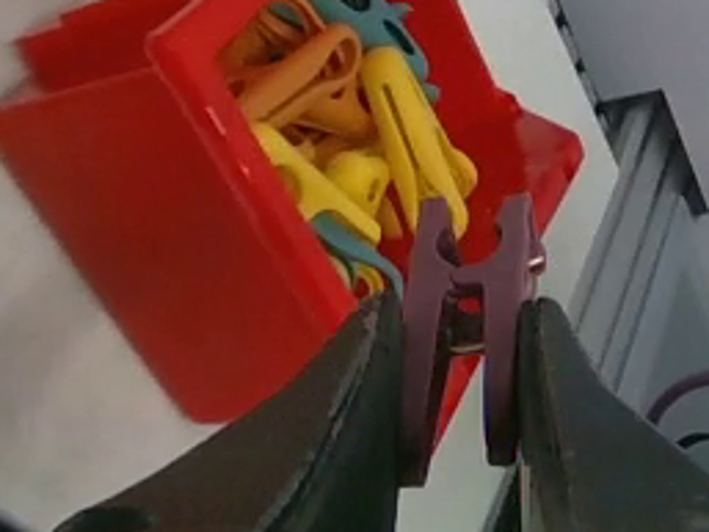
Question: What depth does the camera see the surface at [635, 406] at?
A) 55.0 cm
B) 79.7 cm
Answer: A)

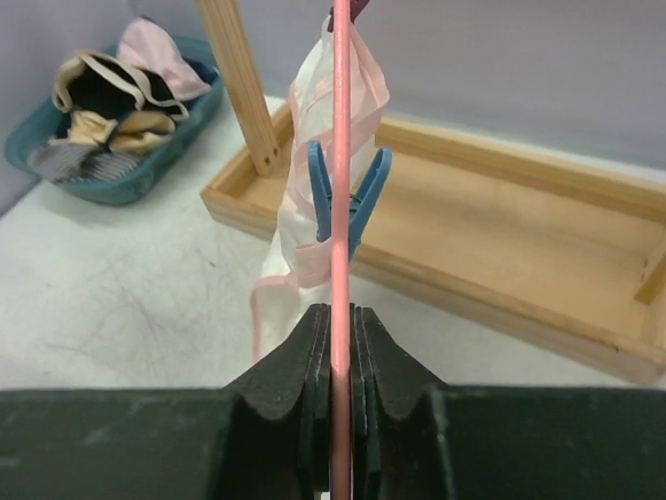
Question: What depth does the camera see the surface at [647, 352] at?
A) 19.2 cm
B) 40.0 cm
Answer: B)

